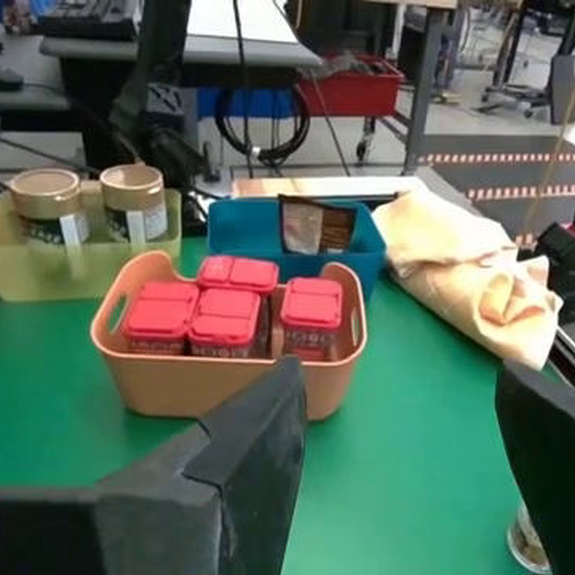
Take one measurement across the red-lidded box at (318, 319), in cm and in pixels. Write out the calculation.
Real size ≈ 4.7 cm
Edges: (281, 317), (340, 321)
Size in pixels = √((340 − 281)² + (321 − 317)²) = 59 px
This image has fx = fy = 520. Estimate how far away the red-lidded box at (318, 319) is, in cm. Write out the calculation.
Distance from the camera = focal length × real size ÷ size in pixels = 520 × 4.7 ÷ 59 = 41.4 cm
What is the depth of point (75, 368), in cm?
44.8
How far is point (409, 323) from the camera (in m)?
0.559
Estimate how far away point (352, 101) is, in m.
2.616
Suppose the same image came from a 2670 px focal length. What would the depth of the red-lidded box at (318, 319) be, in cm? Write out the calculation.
Distance from the camera = focal length × real size ÷ size in pixels = 2670 × 4.7 ÷ 59 = 212.7 cm
